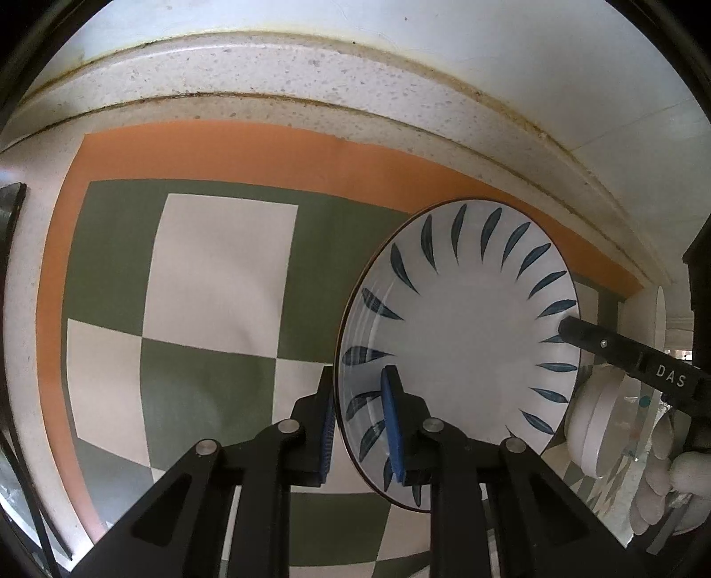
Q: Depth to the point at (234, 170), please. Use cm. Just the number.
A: 12.7
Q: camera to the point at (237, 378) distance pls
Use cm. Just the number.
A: 12.5
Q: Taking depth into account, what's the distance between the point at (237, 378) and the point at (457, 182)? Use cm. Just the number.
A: 18.0
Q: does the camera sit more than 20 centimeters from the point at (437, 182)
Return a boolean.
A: false
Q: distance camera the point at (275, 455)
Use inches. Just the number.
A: 2.5
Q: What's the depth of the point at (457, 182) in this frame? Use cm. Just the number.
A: 16.4
